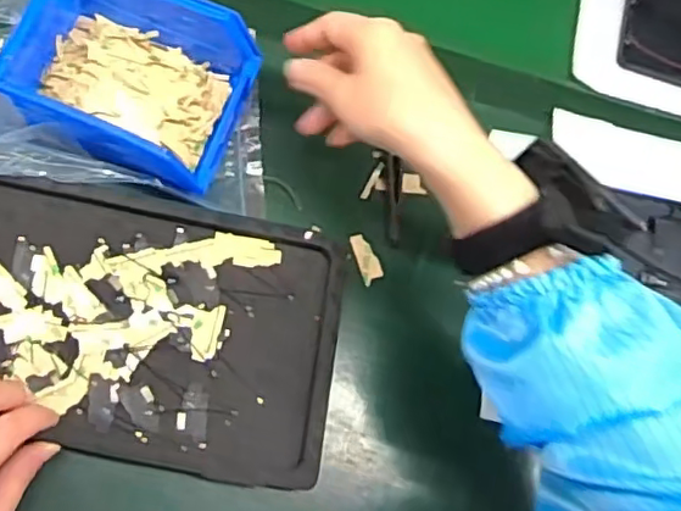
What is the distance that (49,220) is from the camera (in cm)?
41.3

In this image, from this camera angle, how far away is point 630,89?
1.880 ft

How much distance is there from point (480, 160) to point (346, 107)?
0.077m

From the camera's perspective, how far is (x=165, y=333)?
16.14 inches

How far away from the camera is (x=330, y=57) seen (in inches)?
16.53

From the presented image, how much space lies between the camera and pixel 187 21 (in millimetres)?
423

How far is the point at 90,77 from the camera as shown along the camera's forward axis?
42.7 cm

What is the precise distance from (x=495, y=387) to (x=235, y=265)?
172mm

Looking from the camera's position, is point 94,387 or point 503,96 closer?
point 94,387

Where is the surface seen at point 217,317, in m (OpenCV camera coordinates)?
(-0.078, 0.039, 0.420)

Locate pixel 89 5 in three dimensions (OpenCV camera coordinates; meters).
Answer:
(-0.173, -0.173, 0.445)

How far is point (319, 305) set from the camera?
0.437 m

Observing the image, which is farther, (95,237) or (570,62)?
(570,62)

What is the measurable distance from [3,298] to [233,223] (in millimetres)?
152

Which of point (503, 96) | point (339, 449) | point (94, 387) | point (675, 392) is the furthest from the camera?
point (503, 96)

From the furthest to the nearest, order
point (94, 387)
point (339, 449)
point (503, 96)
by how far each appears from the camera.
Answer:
point (503, 96) > point (339, 449) > point (94, 387)

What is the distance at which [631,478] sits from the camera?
33.1 centimetres

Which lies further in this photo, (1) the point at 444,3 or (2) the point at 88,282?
(1) the point at 444,3

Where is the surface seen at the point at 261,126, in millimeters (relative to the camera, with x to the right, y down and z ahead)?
(-57, -90, 476)

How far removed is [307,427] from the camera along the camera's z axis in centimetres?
41.5

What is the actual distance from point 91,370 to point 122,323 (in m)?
0.033

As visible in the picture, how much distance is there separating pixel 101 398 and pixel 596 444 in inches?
10.11

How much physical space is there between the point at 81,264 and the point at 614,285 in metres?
0.290
